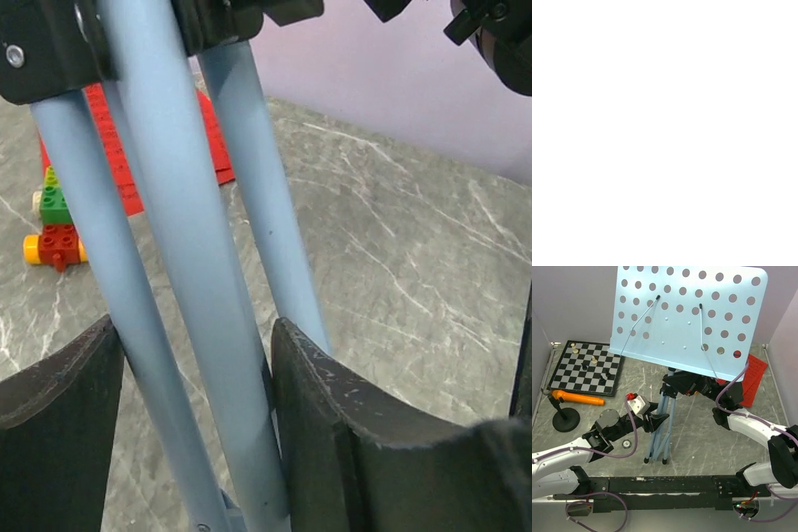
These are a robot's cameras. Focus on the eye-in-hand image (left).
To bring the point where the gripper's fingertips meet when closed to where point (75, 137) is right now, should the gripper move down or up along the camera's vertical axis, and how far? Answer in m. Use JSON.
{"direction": "up", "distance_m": 0.047}

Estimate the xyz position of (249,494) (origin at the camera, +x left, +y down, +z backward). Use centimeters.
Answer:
(0.5, 6.2, -12.8)

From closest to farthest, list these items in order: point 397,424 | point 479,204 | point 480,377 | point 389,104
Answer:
1. point 397,424
2. point 480,377
3. point 479,204
4. point 389,104

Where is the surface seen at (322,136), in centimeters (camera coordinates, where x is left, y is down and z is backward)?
(-7.4, -17.2, -64.2)

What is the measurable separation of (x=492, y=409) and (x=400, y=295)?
12.3 centimetres

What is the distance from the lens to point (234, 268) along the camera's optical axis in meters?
0.112

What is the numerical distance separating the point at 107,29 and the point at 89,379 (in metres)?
0.071

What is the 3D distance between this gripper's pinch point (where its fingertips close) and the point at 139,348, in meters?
0.028

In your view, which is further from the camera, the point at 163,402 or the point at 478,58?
the point at 478,58

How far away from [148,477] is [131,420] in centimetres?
4.3

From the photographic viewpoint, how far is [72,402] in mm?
85

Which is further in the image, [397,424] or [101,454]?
[101,454]

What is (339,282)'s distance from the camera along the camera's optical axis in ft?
1.524

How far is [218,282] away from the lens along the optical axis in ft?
0.360

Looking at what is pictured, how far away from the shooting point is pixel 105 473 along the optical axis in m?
0.111

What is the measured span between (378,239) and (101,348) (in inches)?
17.22

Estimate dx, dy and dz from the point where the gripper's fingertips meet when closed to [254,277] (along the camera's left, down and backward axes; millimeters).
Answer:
(-8, -7, -306)

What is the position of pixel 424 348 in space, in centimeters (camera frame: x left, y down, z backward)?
(-13.6, 7.2, -42.7)

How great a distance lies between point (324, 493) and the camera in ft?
0.242

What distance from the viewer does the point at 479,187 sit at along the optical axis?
606 millimetres

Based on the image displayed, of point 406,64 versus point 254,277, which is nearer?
point 254,277

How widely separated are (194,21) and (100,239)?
53 mm

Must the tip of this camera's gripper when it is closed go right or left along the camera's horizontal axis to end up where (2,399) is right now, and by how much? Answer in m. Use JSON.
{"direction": "left", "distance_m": 0.024}

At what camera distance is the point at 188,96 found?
98mm

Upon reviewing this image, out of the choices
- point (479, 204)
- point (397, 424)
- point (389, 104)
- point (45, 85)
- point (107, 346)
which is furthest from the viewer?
point (389, 104)

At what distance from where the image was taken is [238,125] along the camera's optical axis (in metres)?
0.135

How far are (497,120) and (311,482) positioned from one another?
0.650 m
